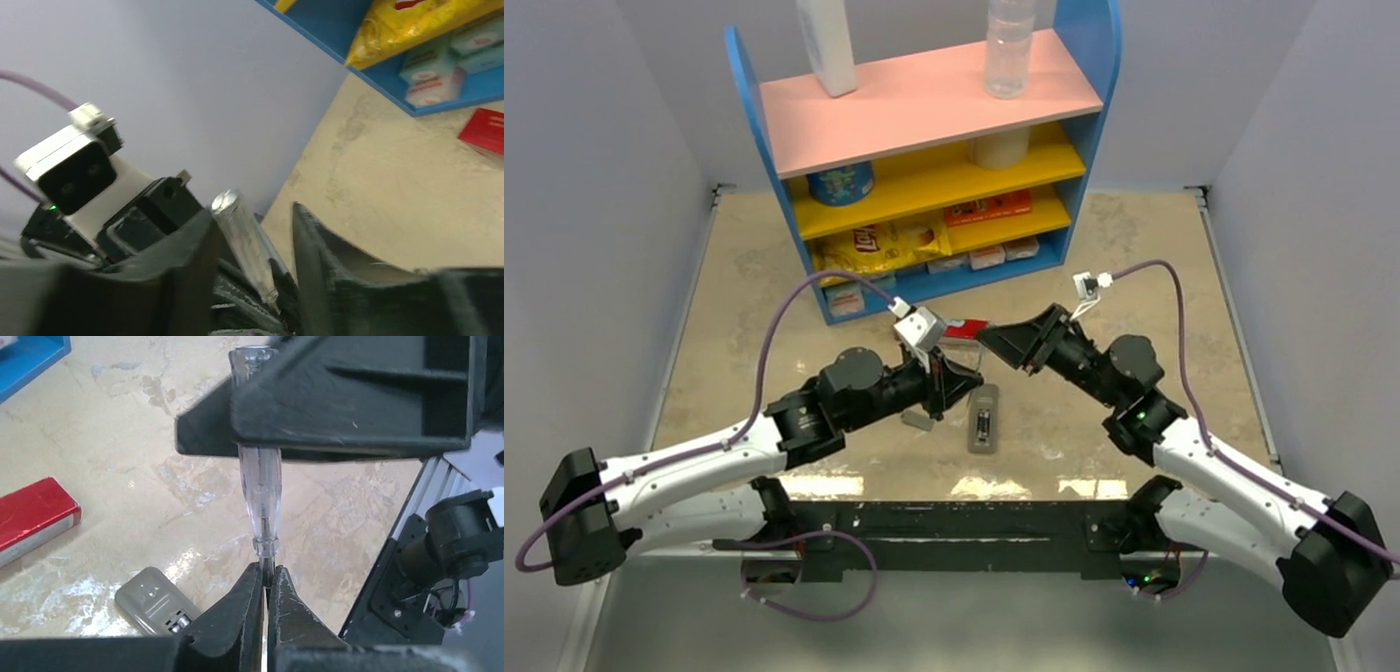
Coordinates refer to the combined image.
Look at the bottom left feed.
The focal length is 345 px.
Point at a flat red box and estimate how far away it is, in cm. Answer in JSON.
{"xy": [36, 516], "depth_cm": 29.0}
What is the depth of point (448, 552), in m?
0.375
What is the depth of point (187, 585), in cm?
36.0
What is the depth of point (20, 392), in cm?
38.9
